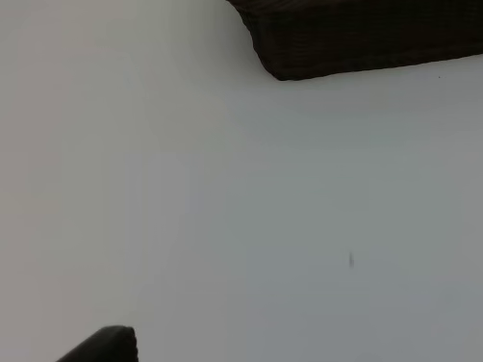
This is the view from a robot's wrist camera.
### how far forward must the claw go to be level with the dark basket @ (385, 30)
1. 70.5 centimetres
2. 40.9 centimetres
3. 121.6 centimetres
2

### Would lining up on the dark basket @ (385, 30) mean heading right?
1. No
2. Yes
2

